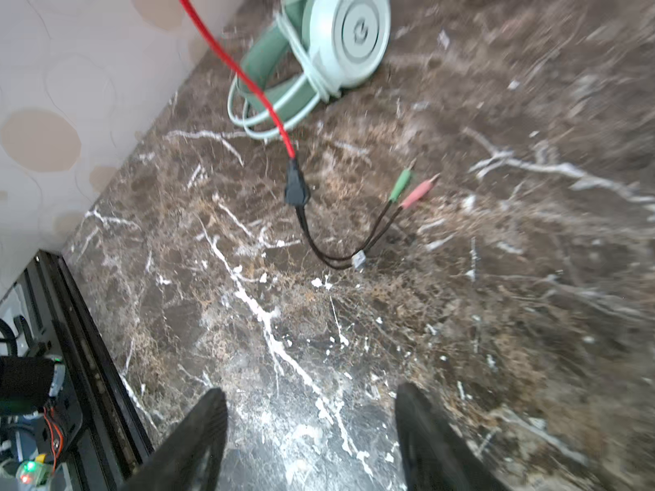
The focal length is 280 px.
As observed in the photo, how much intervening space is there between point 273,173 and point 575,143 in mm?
288

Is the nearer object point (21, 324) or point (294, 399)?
point (294, 399)

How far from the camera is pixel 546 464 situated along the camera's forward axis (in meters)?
0.17

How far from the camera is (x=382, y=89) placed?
327mm

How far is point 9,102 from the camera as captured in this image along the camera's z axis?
0.42 metres

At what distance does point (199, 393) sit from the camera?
27.0cm

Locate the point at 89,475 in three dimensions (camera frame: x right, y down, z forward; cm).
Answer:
(-25.4, 22.9, 28.1)

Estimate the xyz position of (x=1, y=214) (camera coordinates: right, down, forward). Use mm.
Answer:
(-586, -52, 459)

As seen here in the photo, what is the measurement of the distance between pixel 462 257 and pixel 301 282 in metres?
0.14

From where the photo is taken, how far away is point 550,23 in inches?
10.87

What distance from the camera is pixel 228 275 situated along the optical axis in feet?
1.02

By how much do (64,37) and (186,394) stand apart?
0.58 metres

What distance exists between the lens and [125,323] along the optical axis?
34.8 cm

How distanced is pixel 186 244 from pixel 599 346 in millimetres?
402

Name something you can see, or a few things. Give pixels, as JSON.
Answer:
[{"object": "black splitter", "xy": [297, 189]}]

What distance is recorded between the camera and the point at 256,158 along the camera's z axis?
368mm

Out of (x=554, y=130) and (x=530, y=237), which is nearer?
(x=530, y=237)

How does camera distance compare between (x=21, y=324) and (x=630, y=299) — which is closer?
(x=630, y=299)
